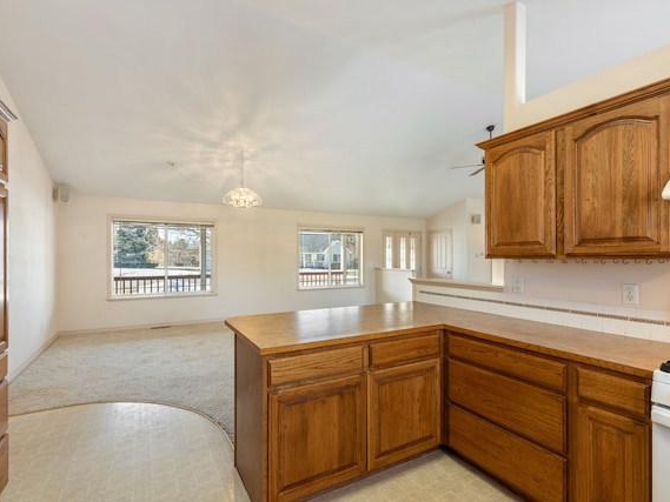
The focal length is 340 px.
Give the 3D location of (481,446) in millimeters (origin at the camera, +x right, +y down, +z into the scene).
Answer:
(849, 1138, 2005)

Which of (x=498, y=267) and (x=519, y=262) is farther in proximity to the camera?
(x=498, y=267)

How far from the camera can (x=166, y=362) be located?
419 cm

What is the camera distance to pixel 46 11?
2.63 m

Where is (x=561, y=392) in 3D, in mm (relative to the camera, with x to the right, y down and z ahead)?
(1062, 664, 1622)

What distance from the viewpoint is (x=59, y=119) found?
3.89 m

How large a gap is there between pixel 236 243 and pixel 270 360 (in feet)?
17.5

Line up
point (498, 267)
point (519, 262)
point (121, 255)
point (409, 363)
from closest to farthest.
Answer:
point (409, 363), point (519, 262), point (498, 267), point (121, 255)

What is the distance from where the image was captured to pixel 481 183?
7.37 meters

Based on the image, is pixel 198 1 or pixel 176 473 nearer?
pixel 176 473

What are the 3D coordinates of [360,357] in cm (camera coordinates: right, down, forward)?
(14, 59, 188)

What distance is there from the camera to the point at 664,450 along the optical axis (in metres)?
1.27

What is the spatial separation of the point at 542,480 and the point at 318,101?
12.8 ft

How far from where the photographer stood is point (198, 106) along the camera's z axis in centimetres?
385

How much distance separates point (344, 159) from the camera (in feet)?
18.1

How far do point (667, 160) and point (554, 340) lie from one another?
0.98 meters

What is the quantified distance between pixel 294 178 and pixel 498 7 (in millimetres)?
3983

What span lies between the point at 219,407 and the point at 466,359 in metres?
2.17

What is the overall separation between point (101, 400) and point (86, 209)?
3.73 metres

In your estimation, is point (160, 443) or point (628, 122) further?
point (160, 443)

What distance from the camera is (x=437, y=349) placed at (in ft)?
7.20

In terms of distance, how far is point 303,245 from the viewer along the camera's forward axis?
7.54 meters

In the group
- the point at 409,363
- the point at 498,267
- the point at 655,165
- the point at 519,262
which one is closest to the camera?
the point at 655,165
